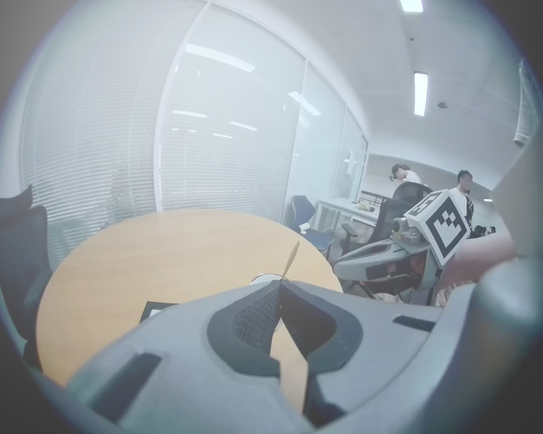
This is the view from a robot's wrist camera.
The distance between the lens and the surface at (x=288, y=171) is 1214 millimetres.
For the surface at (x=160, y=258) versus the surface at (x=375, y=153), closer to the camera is the surface at (x=160, y=258).
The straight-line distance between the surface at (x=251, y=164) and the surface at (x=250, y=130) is 263 millimetres.
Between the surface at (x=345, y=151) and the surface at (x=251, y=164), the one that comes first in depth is the surface at (x=251, y=164).
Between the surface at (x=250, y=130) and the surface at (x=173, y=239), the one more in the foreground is the surface at (x=173, y=239).
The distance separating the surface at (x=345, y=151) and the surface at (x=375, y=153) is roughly 1899 millimetres.
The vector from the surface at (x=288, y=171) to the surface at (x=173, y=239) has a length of 1093 millimetres.
